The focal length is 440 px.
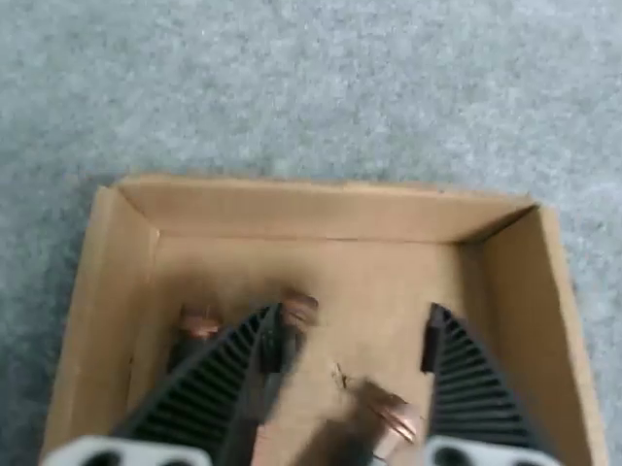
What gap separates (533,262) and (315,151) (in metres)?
0.102

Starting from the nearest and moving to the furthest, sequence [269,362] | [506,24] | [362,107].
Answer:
[269,362], [362,107], [506,24]

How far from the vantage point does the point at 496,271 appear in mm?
179

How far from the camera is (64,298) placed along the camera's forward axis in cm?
16.4

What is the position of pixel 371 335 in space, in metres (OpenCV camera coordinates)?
(0.019, 0.040, 0.170)

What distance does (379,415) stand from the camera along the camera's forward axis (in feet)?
0.515

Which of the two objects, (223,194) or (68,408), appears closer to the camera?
(68,408)

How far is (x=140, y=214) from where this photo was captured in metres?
0.158

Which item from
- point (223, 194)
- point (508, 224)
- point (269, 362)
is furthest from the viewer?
point (508, 224)

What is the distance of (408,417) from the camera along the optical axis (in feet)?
0.505

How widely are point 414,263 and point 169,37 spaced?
16.2 cm

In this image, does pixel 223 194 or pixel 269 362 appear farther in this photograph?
pixel 223 194

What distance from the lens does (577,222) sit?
7.97 inches

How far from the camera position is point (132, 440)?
76 mm

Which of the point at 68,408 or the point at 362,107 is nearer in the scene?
the point at 68,408

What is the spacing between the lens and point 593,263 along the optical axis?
0.640ft

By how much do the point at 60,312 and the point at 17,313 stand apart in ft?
0.049

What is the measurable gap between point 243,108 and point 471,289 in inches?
5.16

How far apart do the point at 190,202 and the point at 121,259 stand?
2.9 centimetres

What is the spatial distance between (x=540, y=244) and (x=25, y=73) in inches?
9.07

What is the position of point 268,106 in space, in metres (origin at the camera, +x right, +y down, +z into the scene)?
(-0.026, -0.060, 0.208)

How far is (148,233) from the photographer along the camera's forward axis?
16.6cm

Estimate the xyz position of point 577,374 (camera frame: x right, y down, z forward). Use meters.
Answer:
(0.078, 0.043, 0.134)
